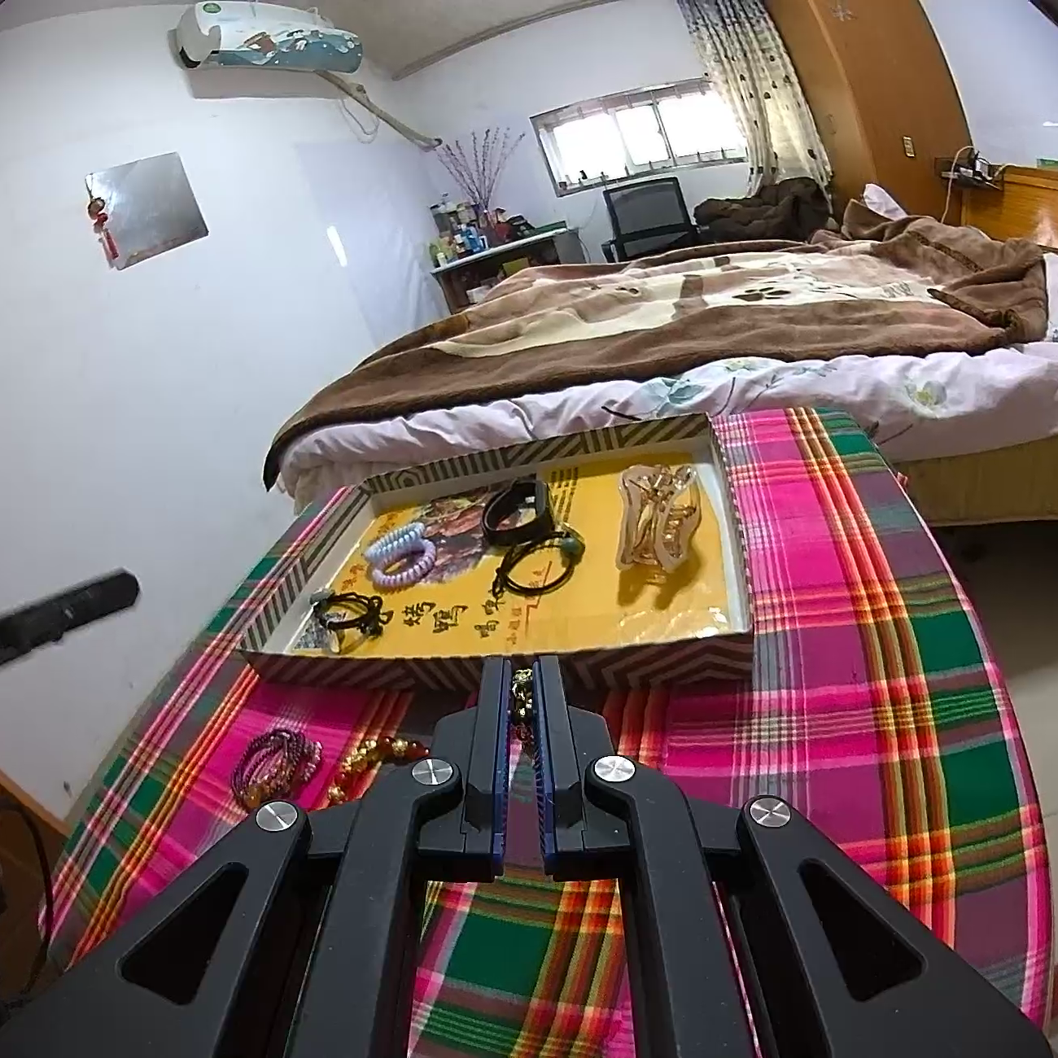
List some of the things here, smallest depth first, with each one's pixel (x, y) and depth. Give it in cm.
1. beige hair claw clip: [662, 516]; 26.8 cm
2. black cord bracelet: [570, 544]; 31.8 cm
3. black cord bracelet: [369, 617]; 33.1 cm
4. spiral hair tie: [398, 545]; 37.8 cm
5. black wristband: [534, 492]; 39.9 cm
6. brown blanket: [837, 324]; 70.1 cm
7. black office chair: [648, 217]; 219.9 cm

